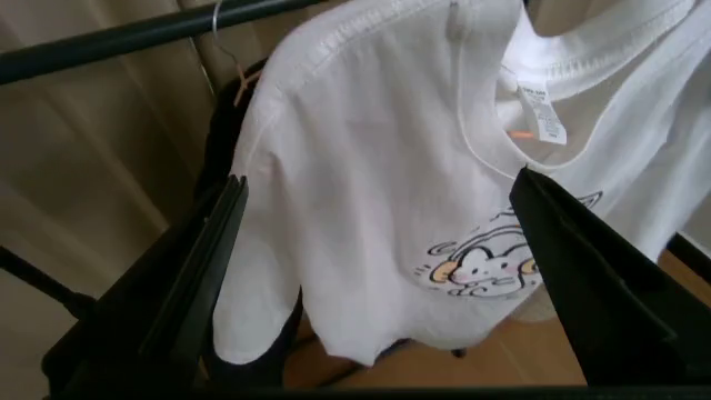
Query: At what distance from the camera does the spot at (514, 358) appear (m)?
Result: roughly 1.192 m
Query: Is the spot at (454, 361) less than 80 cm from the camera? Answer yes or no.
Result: no
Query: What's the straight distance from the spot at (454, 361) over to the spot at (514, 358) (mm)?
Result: roughly 204 mm
